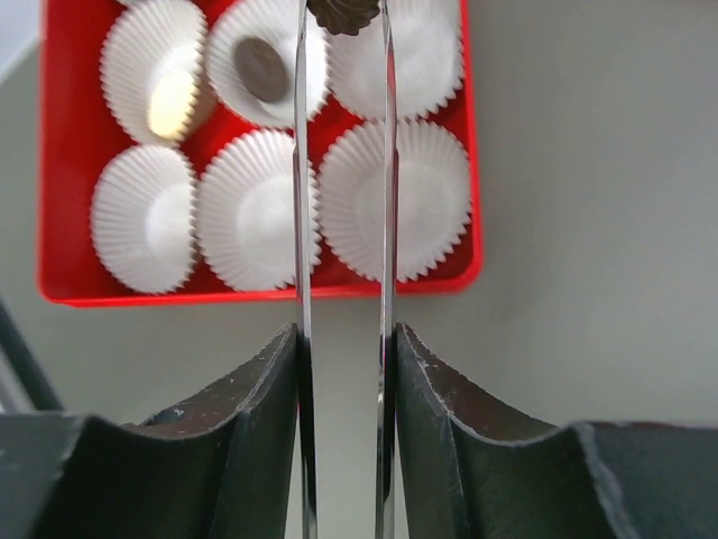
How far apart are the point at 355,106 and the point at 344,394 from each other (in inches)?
5.75

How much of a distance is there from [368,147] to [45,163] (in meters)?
0.154

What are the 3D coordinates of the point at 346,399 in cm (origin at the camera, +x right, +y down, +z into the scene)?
(-0.7, 6.6, 22.9)

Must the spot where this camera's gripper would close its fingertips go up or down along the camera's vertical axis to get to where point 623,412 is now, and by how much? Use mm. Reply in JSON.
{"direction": "down", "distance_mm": 44}

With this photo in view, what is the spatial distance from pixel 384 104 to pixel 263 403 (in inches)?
7.32

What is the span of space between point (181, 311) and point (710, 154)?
0.922 ft

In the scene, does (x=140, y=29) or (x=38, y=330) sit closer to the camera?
(x=140, y=29)

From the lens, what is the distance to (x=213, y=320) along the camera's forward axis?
0.819ft

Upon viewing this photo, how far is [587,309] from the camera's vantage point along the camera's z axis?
0.206 m

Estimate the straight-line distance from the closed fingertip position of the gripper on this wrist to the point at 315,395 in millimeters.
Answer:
97

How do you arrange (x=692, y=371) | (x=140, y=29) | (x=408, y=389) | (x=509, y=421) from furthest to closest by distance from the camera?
(x=140, y=29) → (x=692, y=371) → (x=408, y=389) → (x=509, y=421)

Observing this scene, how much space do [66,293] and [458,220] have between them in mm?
189

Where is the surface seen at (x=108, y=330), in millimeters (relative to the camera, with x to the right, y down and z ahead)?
(-152, 35, 265)

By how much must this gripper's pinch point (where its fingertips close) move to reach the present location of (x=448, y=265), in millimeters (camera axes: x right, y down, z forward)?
(46, -24, 61)

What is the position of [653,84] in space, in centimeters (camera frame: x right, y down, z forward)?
(14.0, -8.9, 20.6)

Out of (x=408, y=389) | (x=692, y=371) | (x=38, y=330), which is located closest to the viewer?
(x=408, y=389)

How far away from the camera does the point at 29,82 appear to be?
29.1 cm

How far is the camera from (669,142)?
203mm

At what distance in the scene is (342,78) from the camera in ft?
0.728

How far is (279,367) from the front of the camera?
0.102 m

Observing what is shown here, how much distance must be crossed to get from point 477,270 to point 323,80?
12.1cm

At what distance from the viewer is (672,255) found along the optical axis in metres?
0.200

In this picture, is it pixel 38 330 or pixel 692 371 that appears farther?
pixel 38 330

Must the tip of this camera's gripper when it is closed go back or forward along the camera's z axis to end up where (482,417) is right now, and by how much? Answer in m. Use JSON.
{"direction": "back", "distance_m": 0.074}

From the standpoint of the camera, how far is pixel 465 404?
82mm

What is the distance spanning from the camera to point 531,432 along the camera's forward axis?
6.4 centimetres

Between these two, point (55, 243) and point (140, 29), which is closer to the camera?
point (55, 243)
